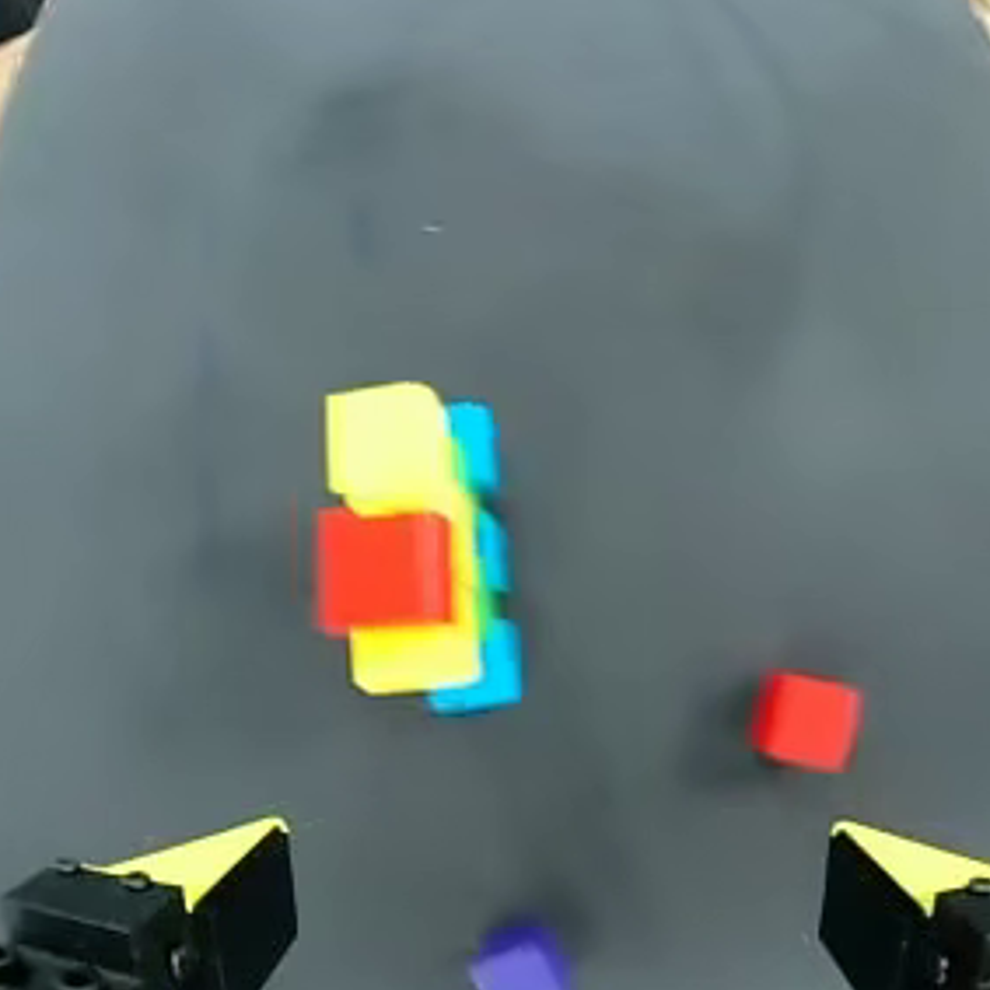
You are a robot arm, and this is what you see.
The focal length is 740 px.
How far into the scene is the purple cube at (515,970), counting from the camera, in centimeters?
approximately 25.3 cm
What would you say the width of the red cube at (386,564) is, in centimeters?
approximately 3.5 cm
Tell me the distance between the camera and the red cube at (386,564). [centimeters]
approximately 18.1 cm
